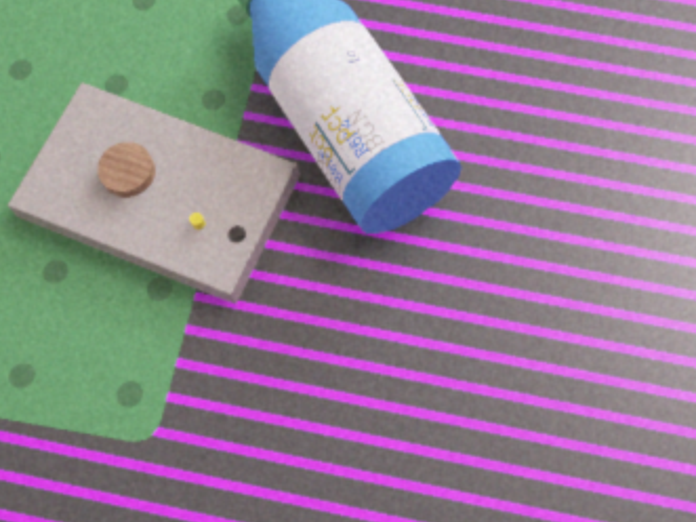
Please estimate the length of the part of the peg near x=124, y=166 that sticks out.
0.7cm
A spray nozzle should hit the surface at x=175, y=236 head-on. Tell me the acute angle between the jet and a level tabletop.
90°
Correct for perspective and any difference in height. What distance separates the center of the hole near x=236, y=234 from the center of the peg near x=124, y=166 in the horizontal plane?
5.7cm
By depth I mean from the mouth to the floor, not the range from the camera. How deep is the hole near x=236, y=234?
1.2cm
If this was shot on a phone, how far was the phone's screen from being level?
20°
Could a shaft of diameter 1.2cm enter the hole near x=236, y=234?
No
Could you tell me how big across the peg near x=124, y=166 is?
2.3cm
